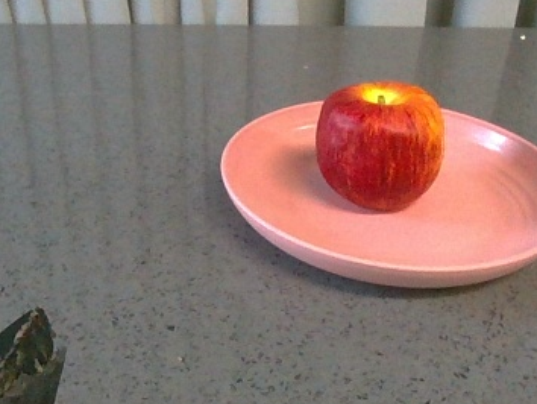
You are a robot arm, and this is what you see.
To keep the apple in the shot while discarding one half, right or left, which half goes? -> left
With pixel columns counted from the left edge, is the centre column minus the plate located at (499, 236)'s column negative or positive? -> negative
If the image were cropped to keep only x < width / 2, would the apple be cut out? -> yes
